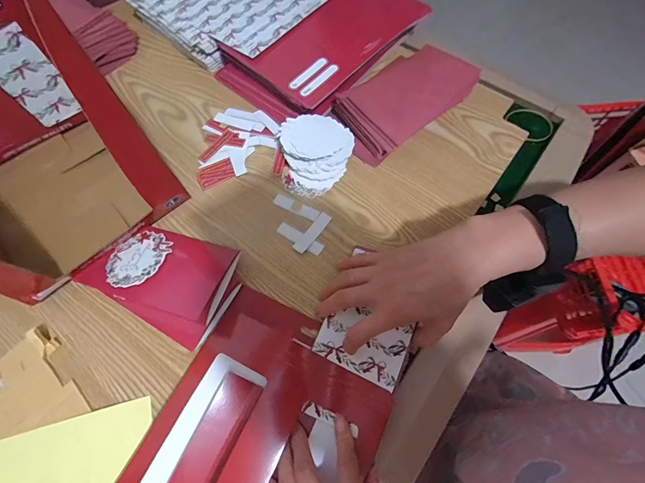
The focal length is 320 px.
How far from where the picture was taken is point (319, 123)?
15.99 inches

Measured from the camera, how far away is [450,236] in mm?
264

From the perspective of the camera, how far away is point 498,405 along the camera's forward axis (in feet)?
1.296

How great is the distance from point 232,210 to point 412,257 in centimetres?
22.6

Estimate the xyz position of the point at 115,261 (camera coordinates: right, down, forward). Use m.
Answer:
(-0.225, 0.022, 0.348)

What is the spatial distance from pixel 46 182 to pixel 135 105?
15.5cm

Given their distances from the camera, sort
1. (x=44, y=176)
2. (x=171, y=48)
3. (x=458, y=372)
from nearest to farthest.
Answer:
(x=458, y=372) → (x=44, y=176) → (x=171, y=48)

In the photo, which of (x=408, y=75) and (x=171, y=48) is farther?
(x=171, y=48)

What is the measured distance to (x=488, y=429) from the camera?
1.134 ft

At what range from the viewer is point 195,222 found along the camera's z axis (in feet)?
1.267

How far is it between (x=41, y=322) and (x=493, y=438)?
487 mm

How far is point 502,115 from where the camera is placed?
439 mm

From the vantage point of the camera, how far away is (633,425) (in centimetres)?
24.2

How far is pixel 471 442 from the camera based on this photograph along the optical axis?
1.120 ft

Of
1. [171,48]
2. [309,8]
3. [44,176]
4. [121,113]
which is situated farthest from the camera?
[171,48]

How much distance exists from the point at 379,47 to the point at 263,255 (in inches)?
12.16

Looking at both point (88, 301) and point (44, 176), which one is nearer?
point (88, 301)

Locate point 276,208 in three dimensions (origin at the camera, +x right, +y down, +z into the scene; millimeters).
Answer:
(-56, -40, 392)

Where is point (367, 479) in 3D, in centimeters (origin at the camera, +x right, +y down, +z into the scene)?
(3.8, 20.4, 27.4)

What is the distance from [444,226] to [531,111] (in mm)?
245

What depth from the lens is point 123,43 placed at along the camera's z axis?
48.0 centimetres

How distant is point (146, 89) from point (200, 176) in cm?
17.8

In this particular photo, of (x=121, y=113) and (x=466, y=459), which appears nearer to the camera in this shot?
(x=121, y=113)
